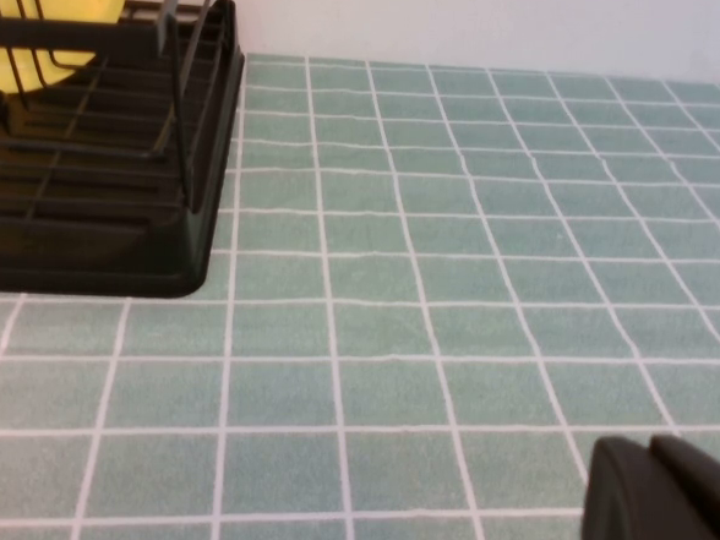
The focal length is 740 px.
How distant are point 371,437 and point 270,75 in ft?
1.02

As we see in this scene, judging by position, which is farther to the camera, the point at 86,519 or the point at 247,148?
the point at 247,148

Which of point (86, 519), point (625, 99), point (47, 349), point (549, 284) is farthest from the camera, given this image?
point (625, 99)

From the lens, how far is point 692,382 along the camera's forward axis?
331 mm

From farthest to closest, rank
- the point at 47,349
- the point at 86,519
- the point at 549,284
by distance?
1. the point at 549,284
2. the point at 47,349
3. the point at 86,519

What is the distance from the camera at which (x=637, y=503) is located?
0.09 meters

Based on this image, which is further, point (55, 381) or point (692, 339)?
point (692, 339)

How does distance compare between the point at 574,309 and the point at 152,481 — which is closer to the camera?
the point at 152,481

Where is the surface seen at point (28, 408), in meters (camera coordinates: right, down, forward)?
(-0.127, 0.053, 0.281)

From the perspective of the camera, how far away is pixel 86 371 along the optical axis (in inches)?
11.71

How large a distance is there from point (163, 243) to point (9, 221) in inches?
2.63

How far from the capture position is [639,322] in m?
0.36

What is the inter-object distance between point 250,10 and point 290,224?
0.21 meters

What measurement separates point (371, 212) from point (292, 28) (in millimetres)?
200

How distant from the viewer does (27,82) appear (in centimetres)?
44.3

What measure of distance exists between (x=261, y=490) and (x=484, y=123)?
0.31m

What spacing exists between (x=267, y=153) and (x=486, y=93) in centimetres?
17.8

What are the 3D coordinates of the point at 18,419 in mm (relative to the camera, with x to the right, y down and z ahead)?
(-129, 56, 277)

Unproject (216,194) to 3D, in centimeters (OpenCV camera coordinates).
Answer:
(-7.6, -4.0, 39.1)

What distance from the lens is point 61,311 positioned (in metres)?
0.32

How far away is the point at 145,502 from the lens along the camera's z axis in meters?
0.26

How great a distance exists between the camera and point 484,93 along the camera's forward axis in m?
0.53

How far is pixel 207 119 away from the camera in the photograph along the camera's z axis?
1.349 ft
